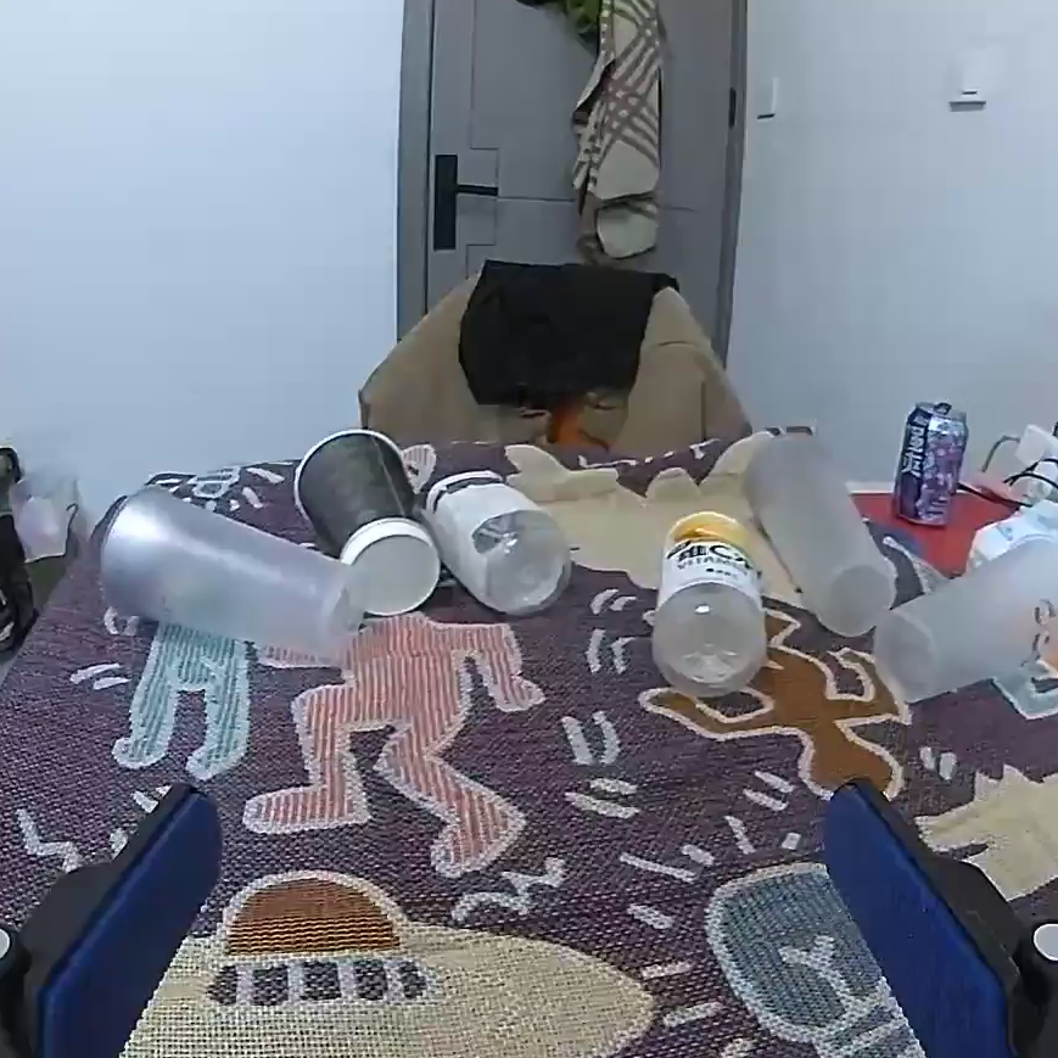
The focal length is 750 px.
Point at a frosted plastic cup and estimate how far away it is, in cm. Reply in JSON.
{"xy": [184, 564], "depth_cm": 41.1}
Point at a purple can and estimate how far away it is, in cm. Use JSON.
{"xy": [934, 432], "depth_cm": 62.4}
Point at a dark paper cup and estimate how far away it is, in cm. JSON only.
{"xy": [352, 481], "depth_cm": 50.1}
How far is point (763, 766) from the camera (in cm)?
35.8
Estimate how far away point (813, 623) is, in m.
0.484
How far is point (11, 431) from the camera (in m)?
1.610
